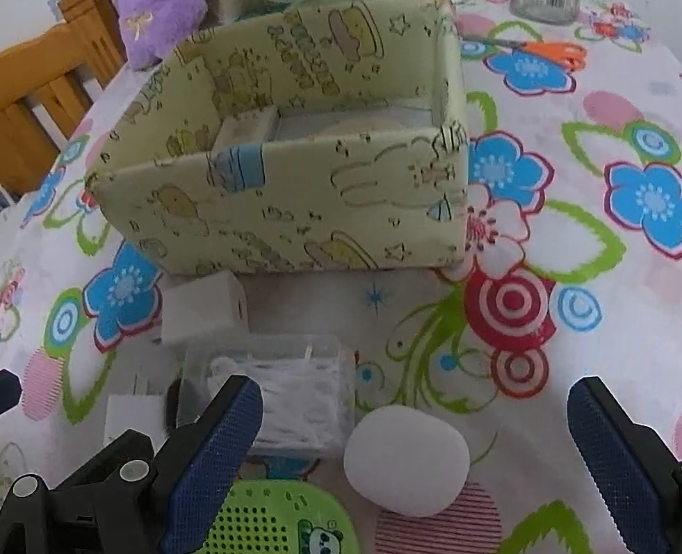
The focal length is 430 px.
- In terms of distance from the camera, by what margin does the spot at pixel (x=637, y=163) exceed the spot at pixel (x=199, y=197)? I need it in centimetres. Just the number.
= 5.1
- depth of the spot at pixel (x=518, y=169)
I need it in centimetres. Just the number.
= 26.1
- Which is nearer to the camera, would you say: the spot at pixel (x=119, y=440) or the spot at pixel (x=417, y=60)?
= spot at pixel (x=119, y=440)
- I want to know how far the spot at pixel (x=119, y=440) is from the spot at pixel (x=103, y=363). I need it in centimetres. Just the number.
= 15.7
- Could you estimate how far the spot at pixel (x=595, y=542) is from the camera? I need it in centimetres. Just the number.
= 14.2
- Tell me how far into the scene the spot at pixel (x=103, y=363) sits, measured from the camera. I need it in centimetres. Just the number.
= 25.7
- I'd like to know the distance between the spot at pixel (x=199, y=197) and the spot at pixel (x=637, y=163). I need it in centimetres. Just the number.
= 28.3
